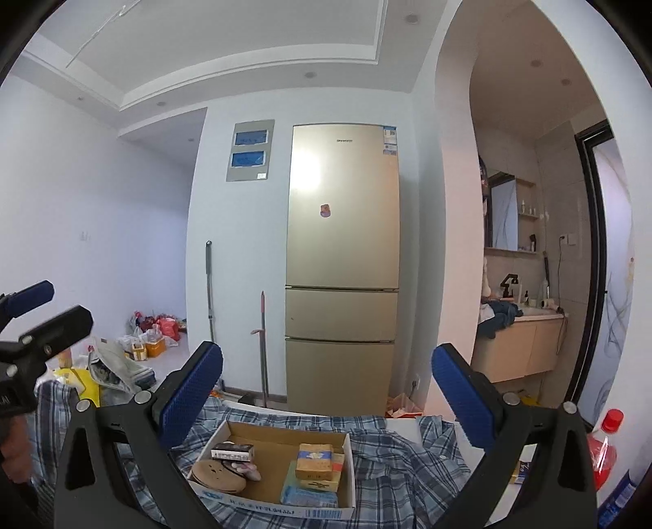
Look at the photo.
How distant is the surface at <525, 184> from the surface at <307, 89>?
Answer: Roughly 1.9 meters.
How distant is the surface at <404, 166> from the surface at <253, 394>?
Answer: Roughly 2.0 meters.
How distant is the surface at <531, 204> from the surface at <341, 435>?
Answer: Roughly 2.1 meters.
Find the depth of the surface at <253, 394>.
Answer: 1.7 meters, roughly.
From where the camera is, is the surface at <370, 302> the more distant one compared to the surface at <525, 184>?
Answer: No.
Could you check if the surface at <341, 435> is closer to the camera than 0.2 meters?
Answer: No.
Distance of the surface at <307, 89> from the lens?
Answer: It's roughly 1.6 meters from the lens.
